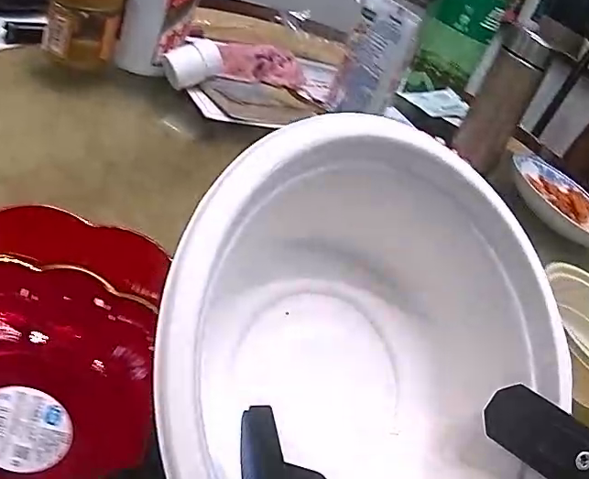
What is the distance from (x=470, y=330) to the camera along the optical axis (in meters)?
0.17

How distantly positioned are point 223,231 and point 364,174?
5.7cm

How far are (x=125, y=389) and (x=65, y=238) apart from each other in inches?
3.17

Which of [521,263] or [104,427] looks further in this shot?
[104,427]

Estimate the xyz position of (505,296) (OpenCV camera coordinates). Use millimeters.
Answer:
(66, 17, 167)

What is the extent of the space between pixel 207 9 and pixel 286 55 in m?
0.31

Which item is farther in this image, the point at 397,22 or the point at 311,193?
the point at 397,22

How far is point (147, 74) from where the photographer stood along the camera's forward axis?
1.776 feet

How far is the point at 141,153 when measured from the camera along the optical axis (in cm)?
46.9

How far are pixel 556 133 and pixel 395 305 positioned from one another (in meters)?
1.73

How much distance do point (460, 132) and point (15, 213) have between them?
21.90 inches

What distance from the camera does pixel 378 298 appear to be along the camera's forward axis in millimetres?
173

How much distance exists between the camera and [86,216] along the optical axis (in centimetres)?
38.3

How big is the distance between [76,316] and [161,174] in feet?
0.75

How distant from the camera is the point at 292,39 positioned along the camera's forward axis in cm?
86.9

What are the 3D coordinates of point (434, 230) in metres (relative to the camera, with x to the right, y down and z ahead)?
(0.042, -0.003, 0.165)

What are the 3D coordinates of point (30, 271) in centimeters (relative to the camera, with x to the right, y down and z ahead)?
(-12.5, 1.4, 24.7)

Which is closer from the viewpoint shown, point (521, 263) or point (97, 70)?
point (521, 263)

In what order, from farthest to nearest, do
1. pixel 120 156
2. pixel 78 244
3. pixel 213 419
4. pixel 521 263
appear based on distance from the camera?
pixel 120 156
pixel 78 244
pixel 521 263
pixel 213 419

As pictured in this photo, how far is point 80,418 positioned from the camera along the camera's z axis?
224mm

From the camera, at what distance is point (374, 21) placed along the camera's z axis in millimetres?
511

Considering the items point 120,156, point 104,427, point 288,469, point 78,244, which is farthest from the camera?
point 120,156

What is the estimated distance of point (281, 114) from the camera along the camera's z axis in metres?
0.56
